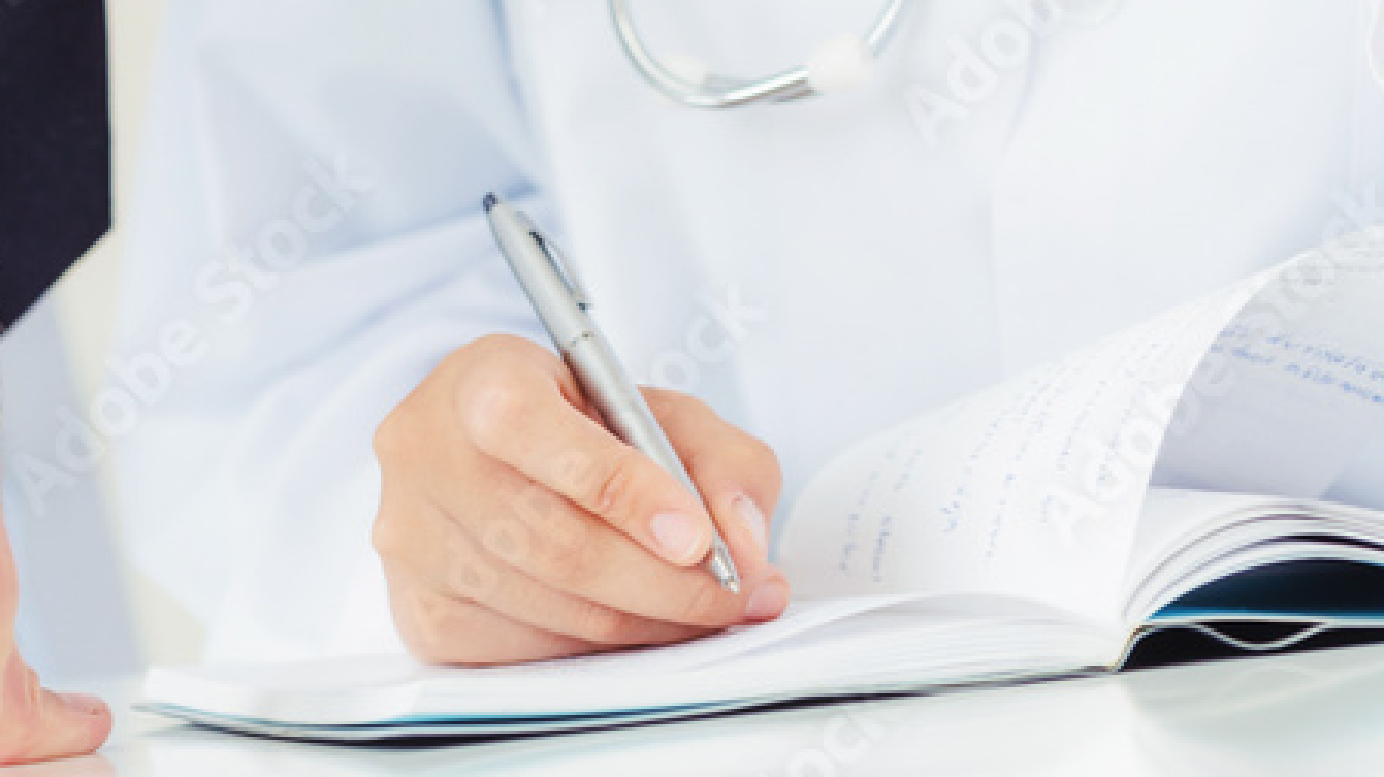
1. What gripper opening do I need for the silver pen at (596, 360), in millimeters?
12
